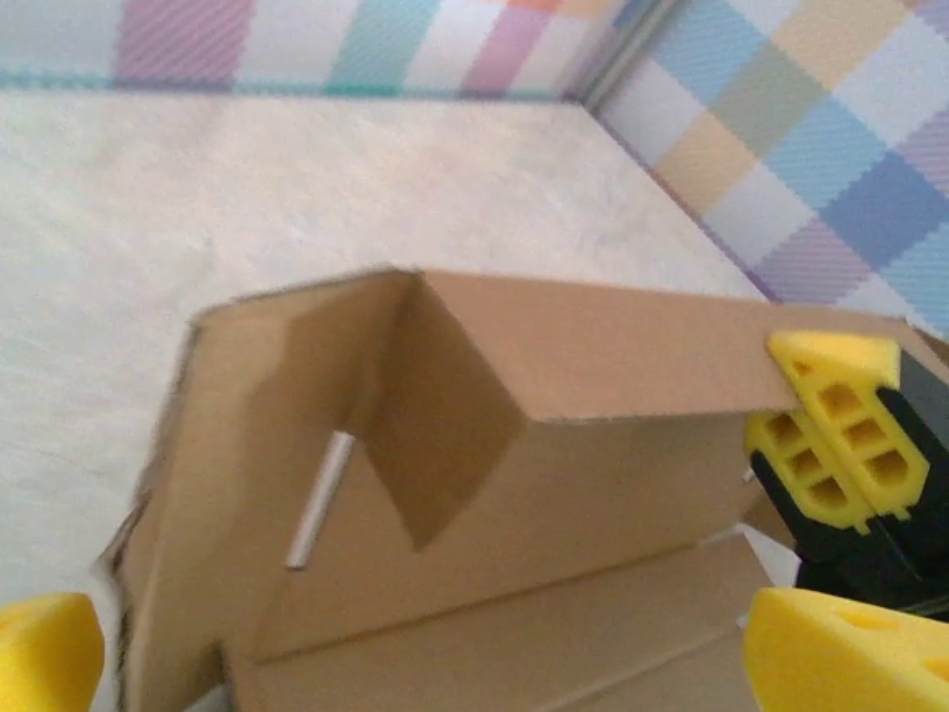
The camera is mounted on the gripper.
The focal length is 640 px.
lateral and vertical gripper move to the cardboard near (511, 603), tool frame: Right 43 mm, then down 147 mm.
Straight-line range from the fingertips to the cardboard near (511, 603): 216 mm.
